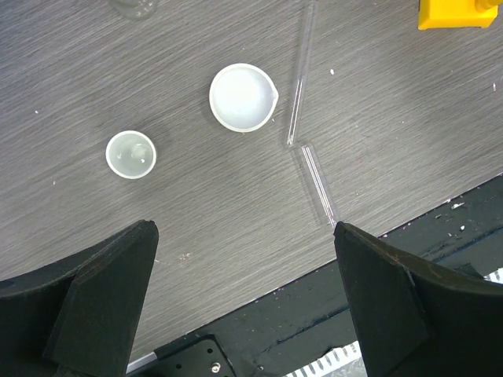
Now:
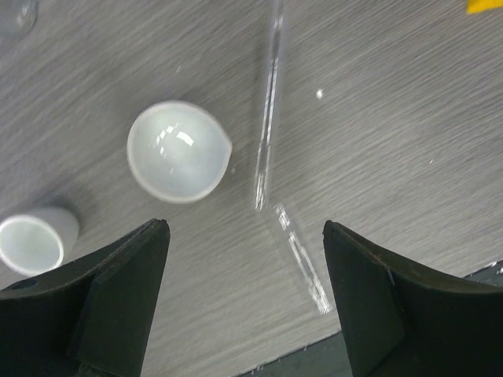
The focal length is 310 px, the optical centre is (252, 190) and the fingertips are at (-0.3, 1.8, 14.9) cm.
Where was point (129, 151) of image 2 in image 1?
[210, 93]
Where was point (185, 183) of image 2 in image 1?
[244, 120]
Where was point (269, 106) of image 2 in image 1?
[302, 75]
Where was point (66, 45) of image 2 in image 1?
[171, 27]
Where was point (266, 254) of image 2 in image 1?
[291, 186]
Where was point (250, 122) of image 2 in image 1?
[287, 86]
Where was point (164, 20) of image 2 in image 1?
[237, 17]
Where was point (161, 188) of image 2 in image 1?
[227, 122]
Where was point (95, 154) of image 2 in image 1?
[177, 102]
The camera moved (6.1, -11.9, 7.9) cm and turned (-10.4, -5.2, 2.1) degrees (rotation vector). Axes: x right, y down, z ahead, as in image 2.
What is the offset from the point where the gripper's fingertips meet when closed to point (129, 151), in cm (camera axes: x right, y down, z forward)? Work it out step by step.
In image 1: (210, 93)
Lens distortion: small
With the camera's turn undone = (210, 93) rotated by (10.4, 5.2, -2.1) degrees = (231, 29)
Parallax in y = 29 − 151 = -122 px
Pixels from centre = 29 − 190 = -161 px
Depth = (focal length × move down − pixels from centre × move ahead) / parallax = (310 × (-11.9) − (-161) × 7.9) / (-122) = (-3689 − (-1271.9)) / (-122) = -2417.1 / (-122) = 19.8 cm
Right of the camera = (x − centre x) × depth / focal length = (129 − 252) × 19.8 / 310 = -7.9 cm
Down from the camera = (y − centre y) × depth / focal length = (151 − 190) × 19.8 / 310 = -2.5 cm
Offset = (right, down, depth) − fingertips = (-7.9, -2.5, 19.8) − (-0.3, 1.8, 14.9) = (-7.6, -4.3, 4.9) cm
Would closing now pinch that exact spot? no
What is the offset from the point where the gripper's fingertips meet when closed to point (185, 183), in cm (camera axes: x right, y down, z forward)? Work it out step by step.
In image 1: (244, 120)
Lens distortion: small
With the camera's turn undone = (244, 120) rotated by (10.4, 5.2, -2.1) degrees = (269, 57)
Parallax in y = 57 − 183 = -126 px
Pixels from centre = 57 − 190 = -133 px
Depth = (focal length × move down − pixels from centre × move ahead) / parallax = (310 × (-11.9) − (-133) × 7.9) / (-126) = (-3689 − (-1050.7)) / (-126) = -2638.3 / (-126) = 20.9 cm
Right of the camera = (x − centre x) × depth / focal length = (185 − 252) × 20.9 / 310 = -4.5 cm
Down from the camera = (y − centre y) × depth / focal length = (183 − 190) × 20.9 / 310 = -0.5 cm
Offset = (right, down, depth) − fingertips = (-4.5, -0.5, 20.9) − (-0.3, 1.8, 14.9) = (-4.2, -2.3, 6.0) cm
Would closing now pinch that exact spot? no
